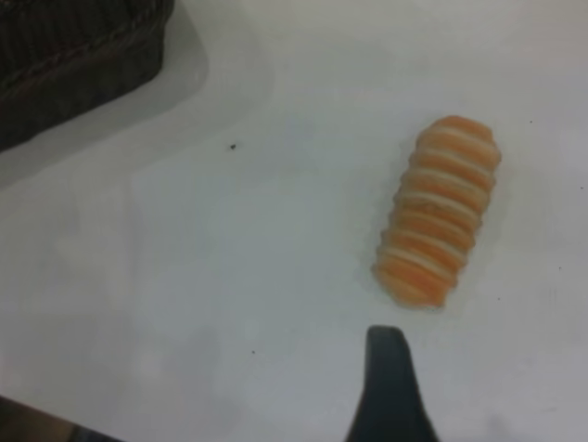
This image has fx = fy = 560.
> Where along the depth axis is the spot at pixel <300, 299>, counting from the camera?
428 mm
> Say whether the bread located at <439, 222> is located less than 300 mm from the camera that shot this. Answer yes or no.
no
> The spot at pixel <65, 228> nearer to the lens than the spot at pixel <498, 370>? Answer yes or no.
no
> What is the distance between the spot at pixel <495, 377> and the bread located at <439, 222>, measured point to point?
113 mm
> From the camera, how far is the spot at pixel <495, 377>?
390 mm
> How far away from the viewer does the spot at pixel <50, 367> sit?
436 mm
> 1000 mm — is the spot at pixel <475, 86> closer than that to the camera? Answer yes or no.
yes
